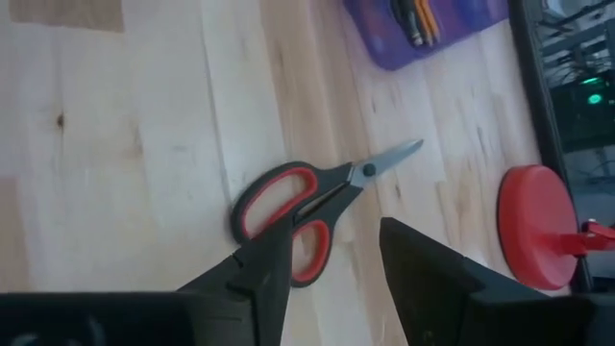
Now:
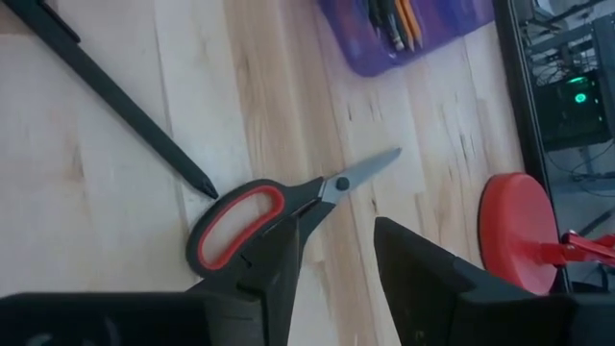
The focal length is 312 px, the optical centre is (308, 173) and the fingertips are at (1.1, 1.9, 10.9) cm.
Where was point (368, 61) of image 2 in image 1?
[390, 55]
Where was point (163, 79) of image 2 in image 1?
[208, 72]
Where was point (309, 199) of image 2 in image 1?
[339, 182]
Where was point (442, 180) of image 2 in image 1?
[461, 171]
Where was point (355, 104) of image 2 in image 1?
[378, 97]
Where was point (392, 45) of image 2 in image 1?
[411, 41]
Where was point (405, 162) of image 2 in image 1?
[426, 153]
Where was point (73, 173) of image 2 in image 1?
[134, 151]
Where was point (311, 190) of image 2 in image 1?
[341, 175]
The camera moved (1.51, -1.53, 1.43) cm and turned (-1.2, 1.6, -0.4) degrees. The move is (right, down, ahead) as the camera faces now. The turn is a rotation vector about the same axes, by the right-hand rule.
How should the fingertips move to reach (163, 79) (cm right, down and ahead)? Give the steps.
Same point in image 1: (208, 72)
Lens distortion: small
With the camera's turn undone = (208, 72) rotated by (1.2, -1.6, 0.4) degrees = (198, 63)
Parallax in x = 198 − 163 = 35 px
Pixels from centre = 198 − 308 = -110 px
Depth = (focal length × move right − pixels from centre × move ahead) / parallax = (312 × 1.51 − (-110) × 1.43) / 35 = (471.12 − (-157.3)) / 35 = 628.42 / 35 = 18.0 cm
Right of the camera = (x − centre x) × depth / focal length = (163 − 308) × 18.0 / 312 = -8.4 cm
Down from the camera = (y − centre y) × depth / focal length = (79 − 173) × 18.0 / 312 = -5.4 cm
Offset = (right, down, depth) − fingertips = (-8.4, -5.4, 18.0) − (1.1, 1.9, 10.9) = (-9.5, -7.3, 7.1) cm
If I closed now, would that point be between the fingertips? no
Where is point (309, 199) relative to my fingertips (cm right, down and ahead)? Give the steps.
Same point in image 1: (339, 182)
Lens distortion: small
With the camera's turn undone = (339, 182) rotated by (1.2, -1.6, 0.4) degrees = (330, 176)
Parallax in y = 176 − 199 = -23 px
Pixels from centre = 176 − 173 = 3 px
Depth = (focal length × move down − pixels from centre × move ahead) / parallax = (312 × (-1.53) − 3 × 1.43) / (-23) = (-477.36 − 4.29) / (-23) = -481.65 / (-23) = 20.9 cm
Right of the camera = (x − centre x) × depth / focal length = (309 − 308) × 20.9 / 312 = 0.1 cm
Down from the camera = (y − centre y) × depth / focal length = (199 − 173) × 20.9 / 312 = 1.7 cm
Offset = (right, down, depth) − fingertips = (0.1, 1.7, 20.9) − (1.1, 1.9, 10.9) = (-1.0, -0.2, 10.0) cm
If I closed now, would that point be between the fingertips? no
